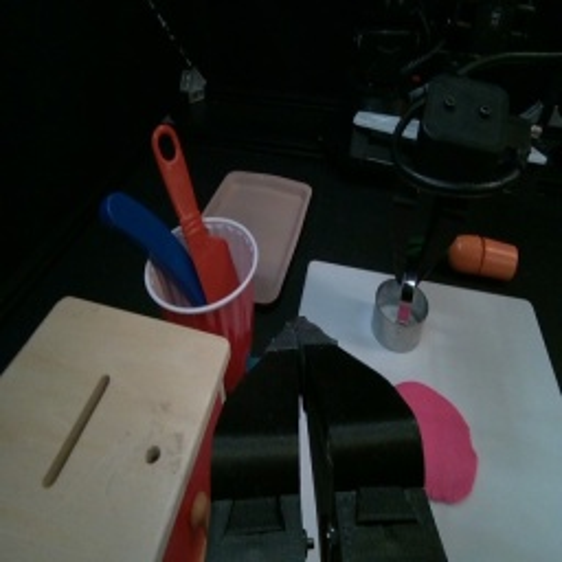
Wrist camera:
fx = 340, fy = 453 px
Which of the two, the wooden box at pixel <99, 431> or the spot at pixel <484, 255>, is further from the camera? The spot at pixel <484, 255>, I'd say.
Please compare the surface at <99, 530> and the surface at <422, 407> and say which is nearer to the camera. The surface at <99, 530> is nearer the lens.
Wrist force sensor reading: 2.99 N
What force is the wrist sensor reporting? The wrist sensor is reporting a force of 2.99 N.
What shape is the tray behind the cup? Rectangular with rounded corners
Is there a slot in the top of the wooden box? Yes, the top of the wooden box has a slot in it.
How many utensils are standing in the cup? Two utensils
